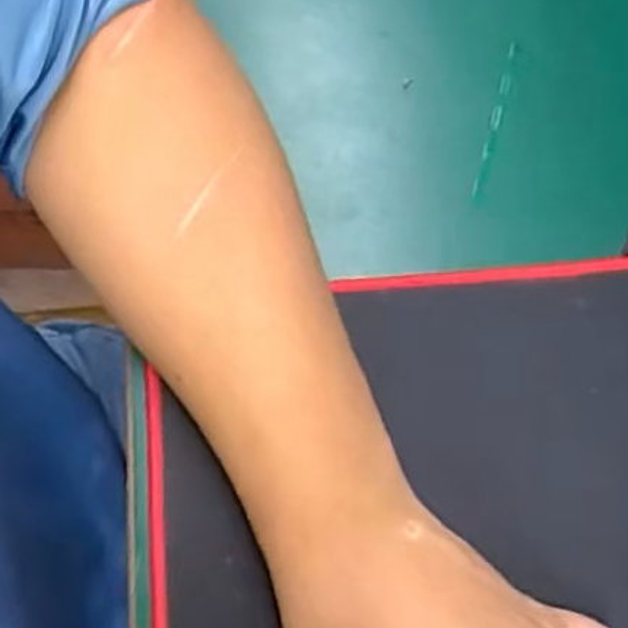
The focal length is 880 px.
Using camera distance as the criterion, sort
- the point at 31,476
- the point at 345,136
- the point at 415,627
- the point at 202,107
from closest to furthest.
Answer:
the point at 415,627, the point at 202,107, the point at 31,476, the point at 345,136

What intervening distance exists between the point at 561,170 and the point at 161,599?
0.25 meters

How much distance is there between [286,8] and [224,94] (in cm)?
11.8

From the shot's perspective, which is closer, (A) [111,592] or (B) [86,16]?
(B) [86,16]

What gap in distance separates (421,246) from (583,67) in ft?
0.39

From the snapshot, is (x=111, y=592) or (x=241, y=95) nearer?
(x=241, y=95)

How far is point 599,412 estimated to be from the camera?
36.8cm

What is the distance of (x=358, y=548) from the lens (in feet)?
0.98

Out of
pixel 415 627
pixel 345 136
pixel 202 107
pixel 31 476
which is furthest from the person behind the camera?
pixel 345 136

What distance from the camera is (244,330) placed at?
31.3 cm

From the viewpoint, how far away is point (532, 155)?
15.55 inches

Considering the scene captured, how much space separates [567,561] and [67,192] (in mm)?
247

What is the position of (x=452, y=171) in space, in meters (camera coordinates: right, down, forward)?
(0.062, -0.064, 0.393)

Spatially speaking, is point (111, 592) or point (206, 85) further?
point (111, 592)

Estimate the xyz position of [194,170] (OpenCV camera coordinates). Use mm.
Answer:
(-42, -51, 311)

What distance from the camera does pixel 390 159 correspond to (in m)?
0.39

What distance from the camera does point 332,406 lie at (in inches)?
12.57

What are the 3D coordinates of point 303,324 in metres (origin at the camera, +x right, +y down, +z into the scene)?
(-0.004, 0.004, 0.323)

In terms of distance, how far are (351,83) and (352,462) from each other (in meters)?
0.18

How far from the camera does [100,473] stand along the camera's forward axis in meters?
0.43

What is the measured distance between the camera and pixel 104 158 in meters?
0.31

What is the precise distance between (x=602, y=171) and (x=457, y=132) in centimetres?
6.7

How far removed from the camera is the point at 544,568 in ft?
1.22
